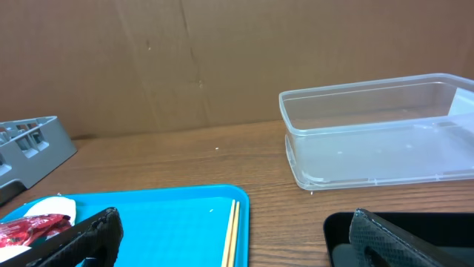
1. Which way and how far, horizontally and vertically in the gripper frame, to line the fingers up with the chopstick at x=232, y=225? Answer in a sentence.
Move 0.4 centimeters to the left and 17.7 centimeters down.
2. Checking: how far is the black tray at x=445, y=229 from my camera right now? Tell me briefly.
Approximately 24.8 centimeters.
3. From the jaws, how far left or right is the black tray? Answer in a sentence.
I'd say 21.8 centimeters to the right.
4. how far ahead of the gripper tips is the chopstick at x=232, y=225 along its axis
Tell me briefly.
Around 17.1 centimeters to go.
